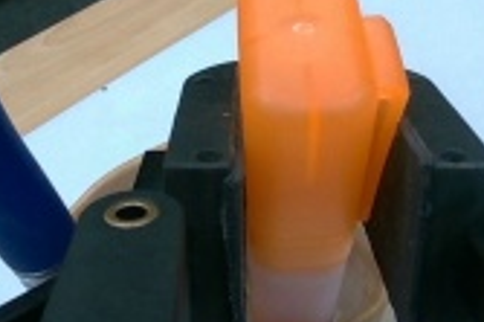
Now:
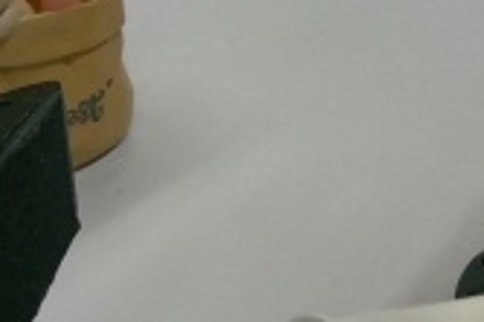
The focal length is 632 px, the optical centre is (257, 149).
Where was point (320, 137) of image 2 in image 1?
out of view
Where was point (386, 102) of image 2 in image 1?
out of view
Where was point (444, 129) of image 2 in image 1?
out of view
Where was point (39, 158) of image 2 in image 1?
on the gripper
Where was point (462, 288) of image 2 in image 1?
out of view
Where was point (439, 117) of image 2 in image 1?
out of view
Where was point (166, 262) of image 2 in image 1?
out of view
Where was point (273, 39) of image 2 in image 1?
out of view
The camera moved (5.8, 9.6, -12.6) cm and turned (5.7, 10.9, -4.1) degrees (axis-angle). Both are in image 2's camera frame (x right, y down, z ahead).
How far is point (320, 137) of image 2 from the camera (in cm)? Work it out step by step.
In image 1: out of view, so can't triangulate
Depth ≈ 30.9 cm
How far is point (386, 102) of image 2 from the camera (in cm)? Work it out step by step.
In image 1: out of view, so can't triangulate
Depth ≈ 33.6 cm
